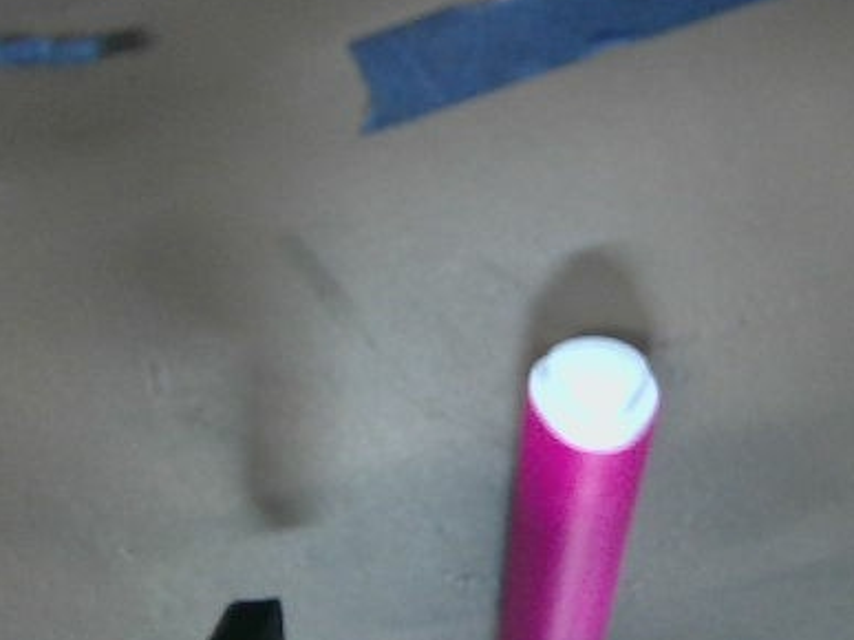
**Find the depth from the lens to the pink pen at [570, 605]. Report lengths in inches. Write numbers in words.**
five inches

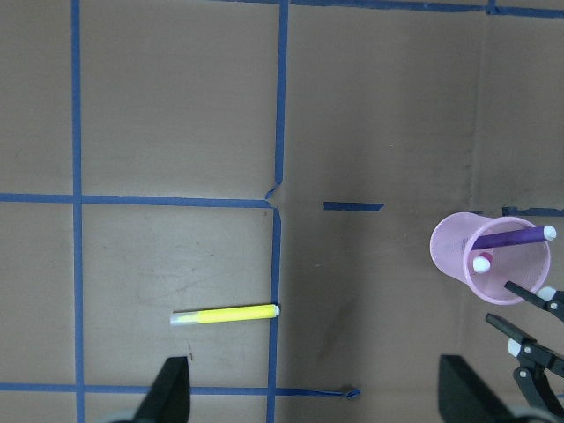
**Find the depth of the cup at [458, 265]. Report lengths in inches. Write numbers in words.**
seventeen inches

